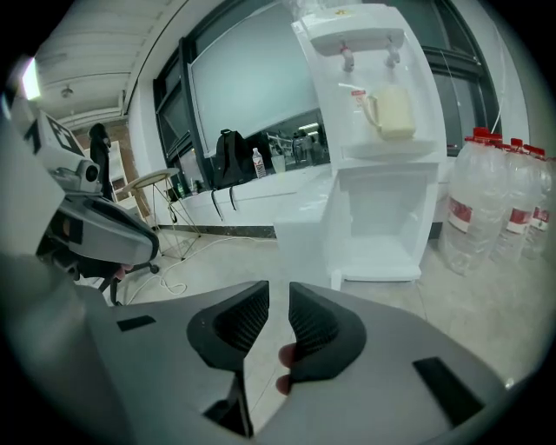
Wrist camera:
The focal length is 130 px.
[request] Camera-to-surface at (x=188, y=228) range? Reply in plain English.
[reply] 1428 mm, roughly.
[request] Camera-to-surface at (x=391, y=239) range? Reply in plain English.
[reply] 375 mm, roughly.
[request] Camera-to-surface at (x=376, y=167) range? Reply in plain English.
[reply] 253 mm, roughly.
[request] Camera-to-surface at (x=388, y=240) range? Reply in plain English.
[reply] 380 mm, roughly.
